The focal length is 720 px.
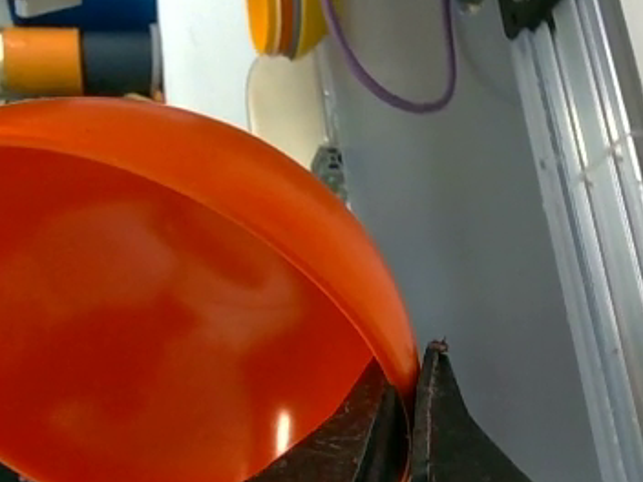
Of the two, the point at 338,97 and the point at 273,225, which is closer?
the point at 273,225

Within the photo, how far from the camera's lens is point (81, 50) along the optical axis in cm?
267.6

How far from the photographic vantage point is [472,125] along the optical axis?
1.732ft

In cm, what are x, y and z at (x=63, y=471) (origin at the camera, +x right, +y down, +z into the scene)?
(-6.1, 5.6, 18.1)

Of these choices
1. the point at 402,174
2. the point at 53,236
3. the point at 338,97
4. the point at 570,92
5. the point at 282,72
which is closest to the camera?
the point at 53,236

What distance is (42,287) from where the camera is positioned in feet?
0.575

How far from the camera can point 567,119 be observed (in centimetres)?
40.2

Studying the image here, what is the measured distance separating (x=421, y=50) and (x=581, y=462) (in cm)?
37.9

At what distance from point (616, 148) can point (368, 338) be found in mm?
289

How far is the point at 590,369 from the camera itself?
0.386 meters

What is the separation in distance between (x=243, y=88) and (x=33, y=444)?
2.266m

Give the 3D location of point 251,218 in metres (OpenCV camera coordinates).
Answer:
(-0.010, -0.003, 0.114)

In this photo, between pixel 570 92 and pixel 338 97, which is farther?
pixel 338 97

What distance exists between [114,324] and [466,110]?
40.6 centimetres

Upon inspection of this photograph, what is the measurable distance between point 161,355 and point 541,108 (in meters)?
0.311

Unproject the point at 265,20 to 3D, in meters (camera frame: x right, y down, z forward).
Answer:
(-0.061, -0.250, 0.852)

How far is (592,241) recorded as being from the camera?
381mm

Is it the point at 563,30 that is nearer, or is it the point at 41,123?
the point at 41,123

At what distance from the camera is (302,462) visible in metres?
0.088

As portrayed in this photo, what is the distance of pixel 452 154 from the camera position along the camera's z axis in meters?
0.565

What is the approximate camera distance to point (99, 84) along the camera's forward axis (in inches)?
106.98

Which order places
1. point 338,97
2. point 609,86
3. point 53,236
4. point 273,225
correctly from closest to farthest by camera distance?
point 273,225
point 53,236
point 609,86
point 338,97

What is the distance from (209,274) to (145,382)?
3.2cm
